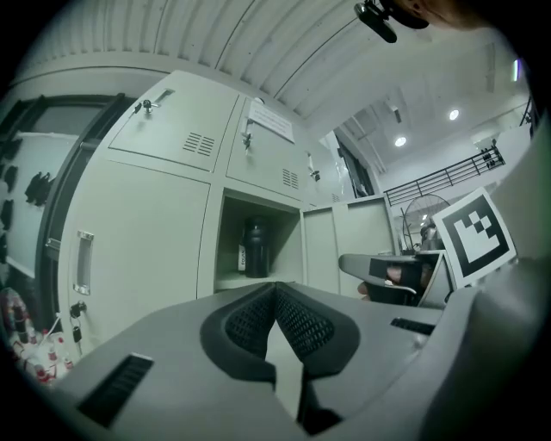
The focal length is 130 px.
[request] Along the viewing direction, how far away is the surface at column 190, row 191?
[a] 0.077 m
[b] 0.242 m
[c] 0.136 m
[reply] b
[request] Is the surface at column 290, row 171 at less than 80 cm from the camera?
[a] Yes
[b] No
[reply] a
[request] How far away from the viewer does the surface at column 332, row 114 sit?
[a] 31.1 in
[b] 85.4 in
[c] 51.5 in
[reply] c
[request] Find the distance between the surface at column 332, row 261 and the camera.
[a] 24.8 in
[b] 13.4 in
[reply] b
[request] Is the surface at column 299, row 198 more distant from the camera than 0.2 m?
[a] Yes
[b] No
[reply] a
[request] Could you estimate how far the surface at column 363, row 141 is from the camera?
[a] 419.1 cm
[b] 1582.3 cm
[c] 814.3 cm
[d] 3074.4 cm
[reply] a
